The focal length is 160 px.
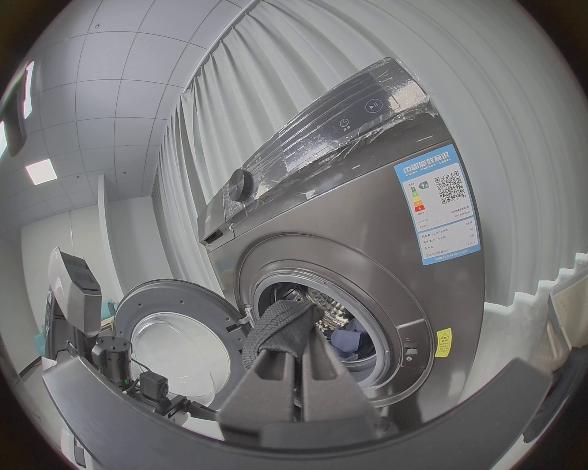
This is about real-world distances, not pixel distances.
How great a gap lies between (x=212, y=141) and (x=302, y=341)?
158.7 centimetres

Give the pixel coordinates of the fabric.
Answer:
(283, 324)

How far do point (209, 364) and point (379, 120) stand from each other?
60.5 centimetres

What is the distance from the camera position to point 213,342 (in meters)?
0.350

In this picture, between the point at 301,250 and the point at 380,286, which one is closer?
the point at 380,286

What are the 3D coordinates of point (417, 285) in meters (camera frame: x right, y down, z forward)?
(0.140, 0.058, 0.150)

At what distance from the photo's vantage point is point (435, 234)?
0.422 feet

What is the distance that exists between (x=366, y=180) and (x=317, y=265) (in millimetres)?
139

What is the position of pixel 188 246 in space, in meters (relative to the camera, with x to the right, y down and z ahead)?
(-1.273, 0.141, 1.688)

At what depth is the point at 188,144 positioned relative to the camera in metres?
1.352

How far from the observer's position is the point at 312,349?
0.212ft

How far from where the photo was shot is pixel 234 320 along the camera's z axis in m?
0.375

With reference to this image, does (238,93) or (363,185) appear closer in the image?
(363,185)

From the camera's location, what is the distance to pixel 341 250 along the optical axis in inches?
8.12

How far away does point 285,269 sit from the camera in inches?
10.93

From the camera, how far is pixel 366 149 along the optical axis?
0.487 ft

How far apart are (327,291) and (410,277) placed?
117 millimetres

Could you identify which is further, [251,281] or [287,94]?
[287,94]
